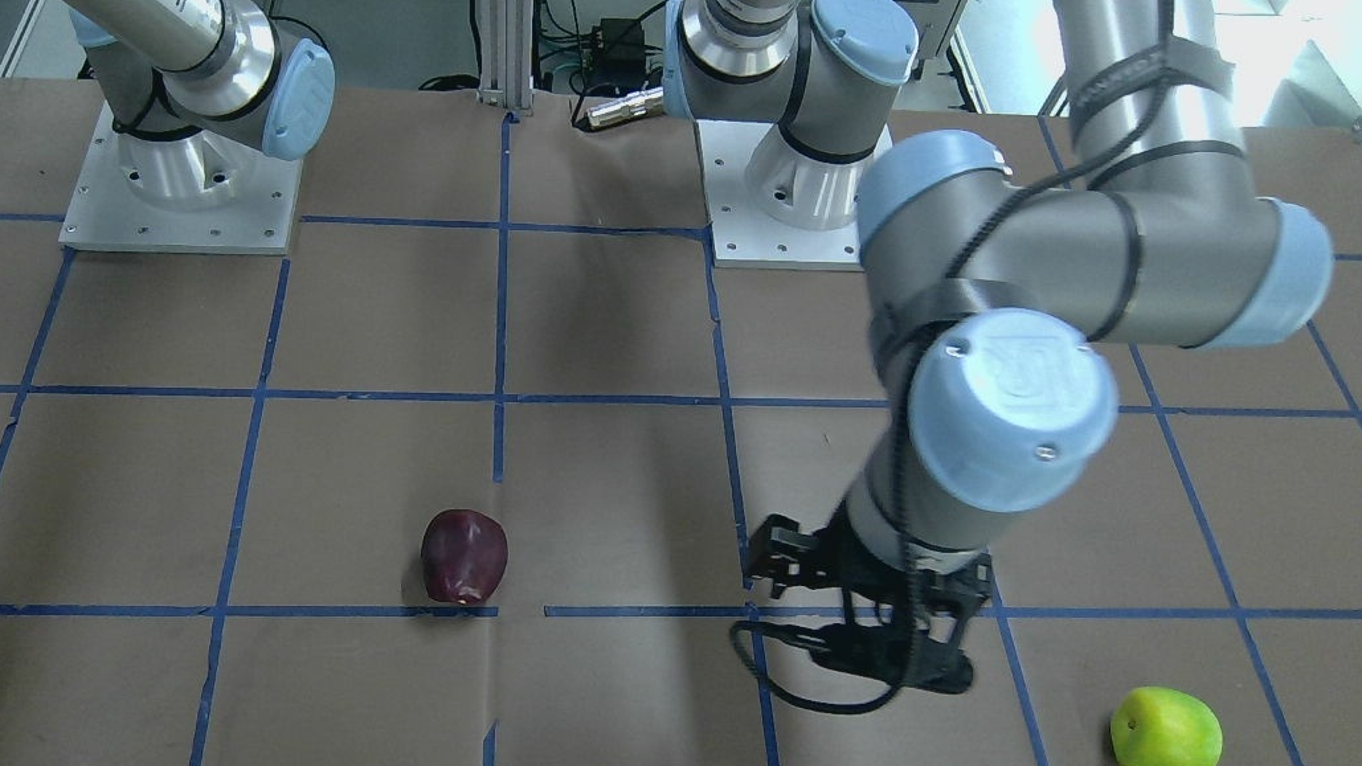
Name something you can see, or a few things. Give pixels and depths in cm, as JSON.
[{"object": "aluminium frame post", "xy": [507, 17], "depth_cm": 108.9}]
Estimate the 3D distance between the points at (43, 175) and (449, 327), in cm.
53.8
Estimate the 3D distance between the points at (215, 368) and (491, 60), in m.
0.509
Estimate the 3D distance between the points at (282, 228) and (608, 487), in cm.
49.4
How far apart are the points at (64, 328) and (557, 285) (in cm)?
53.6
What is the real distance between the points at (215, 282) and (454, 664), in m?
0.526
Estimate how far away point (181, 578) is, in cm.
85.7
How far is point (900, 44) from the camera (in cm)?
92.5
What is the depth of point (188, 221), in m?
1.052
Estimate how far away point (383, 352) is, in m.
0.992
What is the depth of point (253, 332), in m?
0.998
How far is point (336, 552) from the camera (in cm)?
87.3
